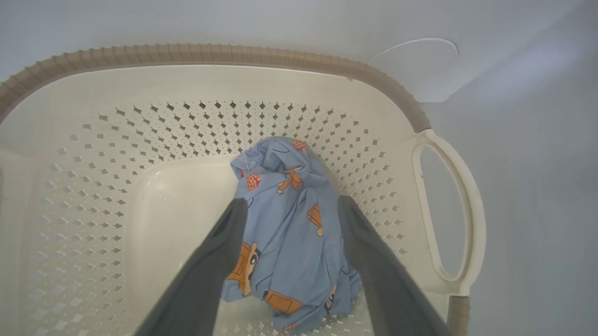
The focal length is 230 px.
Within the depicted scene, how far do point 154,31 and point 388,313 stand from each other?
20.4 centimetres

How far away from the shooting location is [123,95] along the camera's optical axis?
0.16 meters

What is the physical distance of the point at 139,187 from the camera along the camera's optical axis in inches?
9.56

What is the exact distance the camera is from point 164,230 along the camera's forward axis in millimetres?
249

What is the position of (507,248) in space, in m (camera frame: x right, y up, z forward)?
(0.280, -0.115, 0.293)

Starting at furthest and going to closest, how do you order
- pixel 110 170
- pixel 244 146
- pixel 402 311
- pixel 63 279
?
pixel 244 146 > pixel 110 170 > pixel 63 279 > pixel 402 311

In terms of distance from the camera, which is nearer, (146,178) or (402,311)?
(402,311)

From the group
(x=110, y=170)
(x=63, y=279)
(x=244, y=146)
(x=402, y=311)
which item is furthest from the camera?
(x=244, y=146)

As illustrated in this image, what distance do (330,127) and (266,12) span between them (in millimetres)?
113

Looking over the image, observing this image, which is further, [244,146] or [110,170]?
[244,146]

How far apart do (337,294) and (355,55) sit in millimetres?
228

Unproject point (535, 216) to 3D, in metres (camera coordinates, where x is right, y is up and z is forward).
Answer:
(0.345, -0.078, 0.315)

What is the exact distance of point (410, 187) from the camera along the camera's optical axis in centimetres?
17.5

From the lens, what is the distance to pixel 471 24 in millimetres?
187

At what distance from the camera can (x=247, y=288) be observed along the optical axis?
211 mm

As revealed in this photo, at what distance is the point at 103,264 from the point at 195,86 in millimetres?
180

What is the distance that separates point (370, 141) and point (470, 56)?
0.15 metres

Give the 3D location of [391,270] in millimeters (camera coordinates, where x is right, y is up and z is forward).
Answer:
(26, -30, 63)

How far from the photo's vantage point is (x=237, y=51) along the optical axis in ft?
0.54

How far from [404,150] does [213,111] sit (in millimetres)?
165

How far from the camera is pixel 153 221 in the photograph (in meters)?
0.25

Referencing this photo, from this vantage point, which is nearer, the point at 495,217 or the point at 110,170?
the point at 110,170

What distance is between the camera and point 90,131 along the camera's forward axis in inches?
6.67
